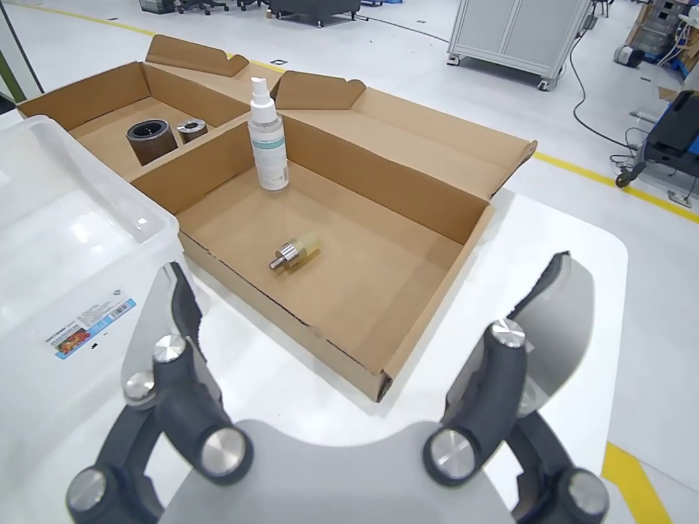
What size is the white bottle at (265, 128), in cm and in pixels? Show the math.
Real size ≈ 13.6 cm
Edges: (257, 77), (276, 190)
Size in the image = √((276 - 257)² + (190 - 77)²) = 115 px
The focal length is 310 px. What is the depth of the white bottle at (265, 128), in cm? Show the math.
Depth = focal length · real size / size in the image = 310 · 13.6 / 115 = 36.7 cm
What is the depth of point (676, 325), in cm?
102.3
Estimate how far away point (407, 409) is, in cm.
24.8
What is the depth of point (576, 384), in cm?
26.4
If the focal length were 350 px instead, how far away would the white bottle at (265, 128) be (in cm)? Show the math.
Depth = focal length · real size / size in the image = 350 · 13.6 / 115 = 41.4 cm
